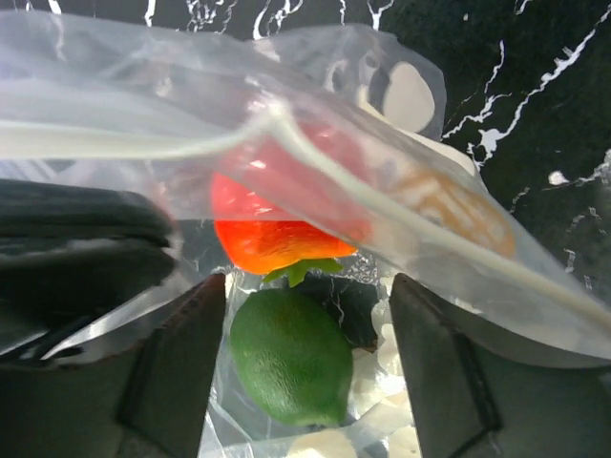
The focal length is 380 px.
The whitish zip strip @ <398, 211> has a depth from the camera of 16 centimeters.
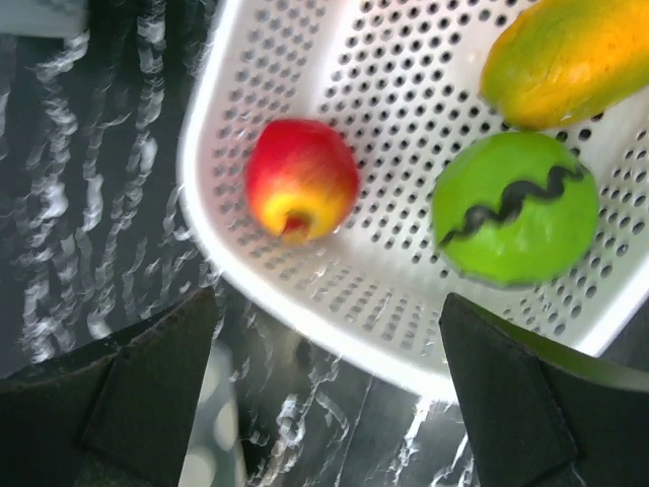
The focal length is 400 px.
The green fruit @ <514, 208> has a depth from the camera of 18 centimeters.
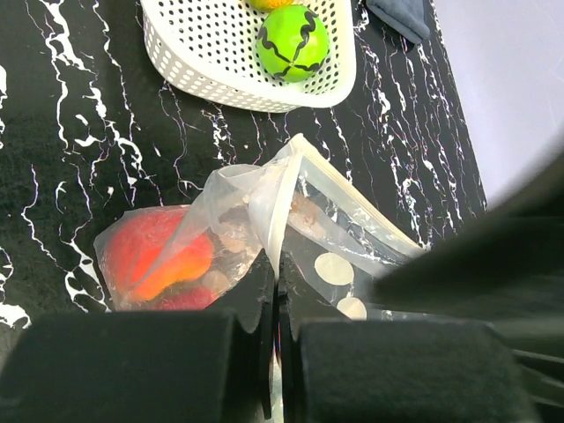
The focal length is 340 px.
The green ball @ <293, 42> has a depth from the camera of 37 centimeters.
